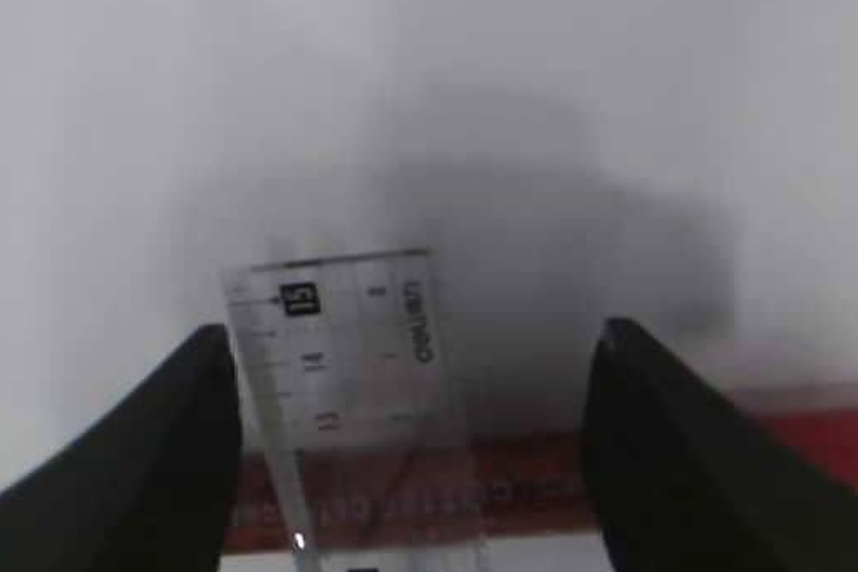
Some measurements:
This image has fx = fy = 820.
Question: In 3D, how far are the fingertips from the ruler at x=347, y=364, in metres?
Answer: 0.011 m

